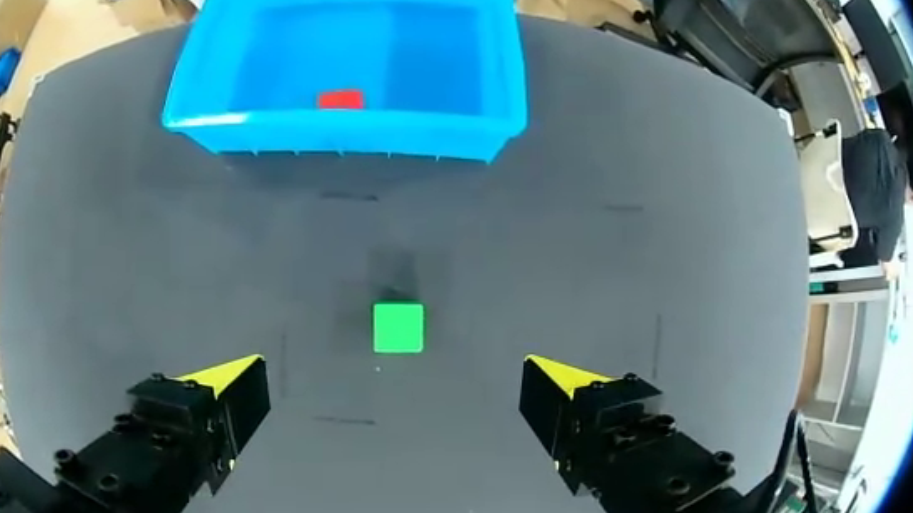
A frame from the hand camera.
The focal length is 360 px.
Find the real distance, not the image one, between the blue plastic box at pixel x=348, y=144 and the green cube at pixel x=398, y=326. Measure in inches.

about 4.8 in

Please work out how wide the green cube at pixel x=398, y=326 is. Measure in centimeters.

about 2.9 cm

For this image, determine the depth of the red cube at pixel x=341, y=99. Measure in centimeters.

about 21.6 cm

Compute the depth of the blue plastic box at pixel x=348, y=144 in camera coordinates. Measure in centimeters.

about 22.7 cm

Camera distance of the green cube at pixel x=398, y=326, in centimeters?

about 20.3 cm

